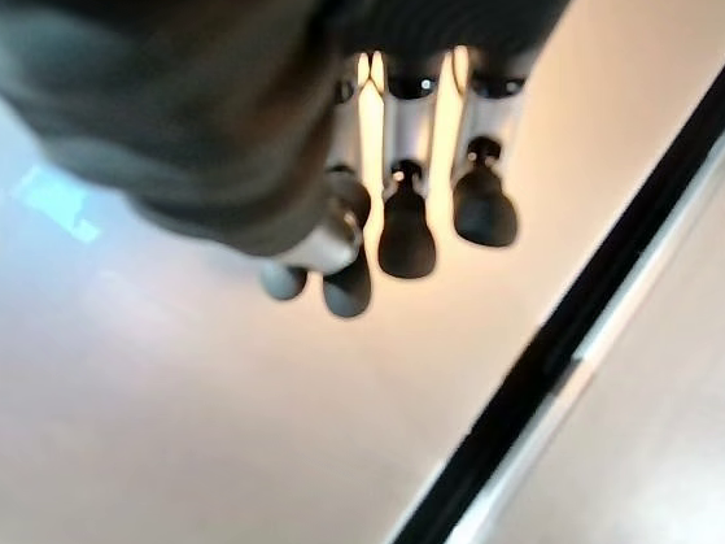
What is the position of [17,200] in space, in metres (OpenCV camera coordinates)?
(-0.184, -0.038, 0.213)

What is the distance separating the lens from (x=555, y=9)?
0.072 metres

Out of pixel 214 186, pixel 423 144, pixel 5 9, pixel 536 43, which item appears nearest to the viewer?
pixel 5 9

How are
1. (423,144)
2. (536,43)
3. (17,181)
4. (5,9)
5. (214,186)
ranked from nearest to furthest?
1. (5,9)
2. (214,186)
3. (536,43)
4. (423,144)
5. (17,181)

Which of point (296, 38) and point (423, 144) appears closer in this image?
point (296, 38)

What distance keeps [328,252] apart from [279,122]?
0.046m

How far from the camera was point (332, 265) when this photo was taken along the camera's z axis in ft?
0.341

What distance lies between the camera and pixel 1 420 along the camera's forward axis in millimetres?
222

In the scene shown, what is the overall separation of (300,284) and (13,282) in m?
0.193

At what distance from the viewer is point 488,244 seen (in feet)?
0.393

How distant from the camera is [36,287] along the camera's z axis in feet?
0.723

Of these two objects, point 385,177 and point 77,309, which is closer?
point 385,177

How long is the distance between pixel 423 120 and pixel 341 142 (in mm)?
33

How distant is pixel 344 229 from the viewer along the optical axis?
0.321ft

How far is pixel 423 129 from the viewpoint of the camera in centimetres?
13.3

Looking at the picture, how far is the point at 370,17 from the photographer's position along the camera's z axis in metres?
0.064

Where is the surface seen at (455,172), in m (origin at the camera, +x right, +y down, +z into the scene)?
(0.029, -0.031, 0.128)

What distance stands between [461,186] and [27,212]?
0.229 m

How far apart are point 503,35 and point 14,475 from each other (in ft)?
1.040

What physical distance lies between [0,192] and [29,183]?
15 millimetres

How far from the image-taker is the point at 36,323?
22.3 cm

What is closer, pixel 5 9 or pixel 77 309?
pixel 5 9

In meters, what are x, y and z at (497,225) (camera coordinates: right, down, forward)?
(0.038, -0.013, 0.117)
